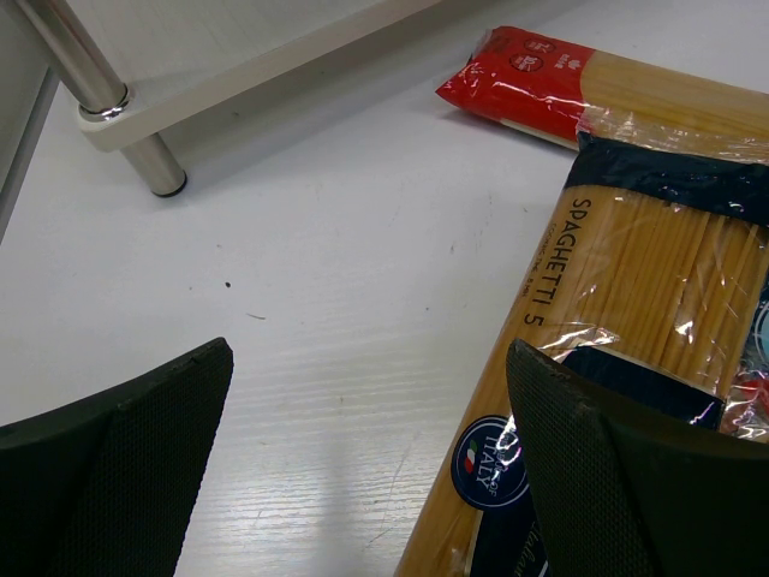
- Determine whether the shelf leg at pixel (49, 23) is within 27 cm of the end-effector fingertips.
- yes
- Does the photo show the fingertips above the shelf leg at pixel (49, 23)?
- no
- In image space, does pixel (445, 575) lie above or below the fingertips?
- below
